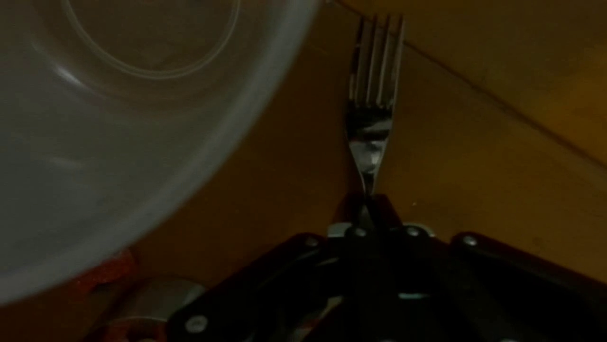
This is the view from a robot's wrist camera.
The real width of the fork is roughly 0.8 inches.
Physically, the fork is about 2.7 inches in length.
